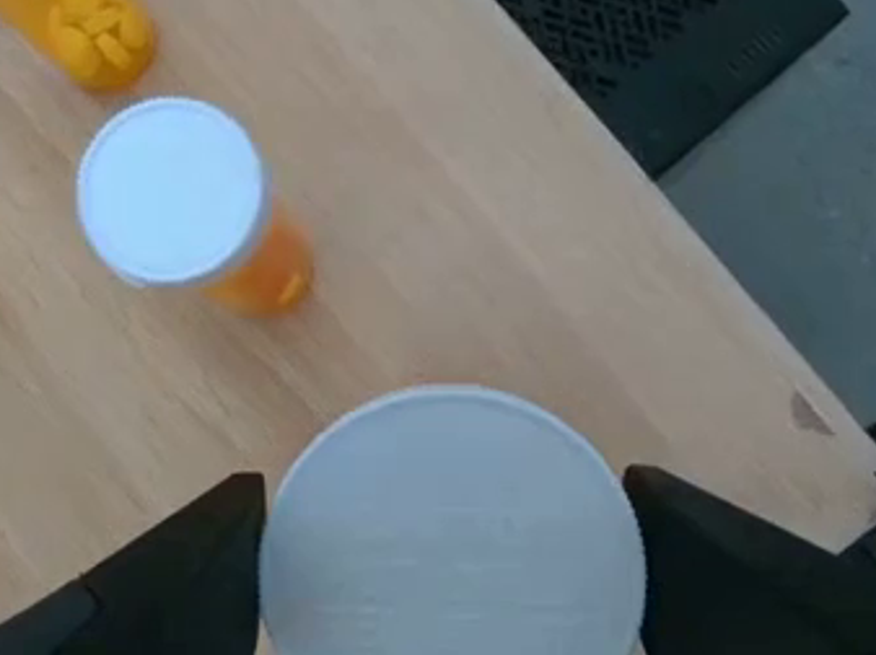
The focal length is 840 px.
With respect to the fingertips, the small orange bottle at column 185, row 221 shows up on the left side of the frame.
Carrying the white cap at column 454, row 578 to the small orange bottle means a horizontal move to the left in the frame.
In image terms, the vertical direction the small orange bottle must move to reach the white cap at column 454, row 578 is down.
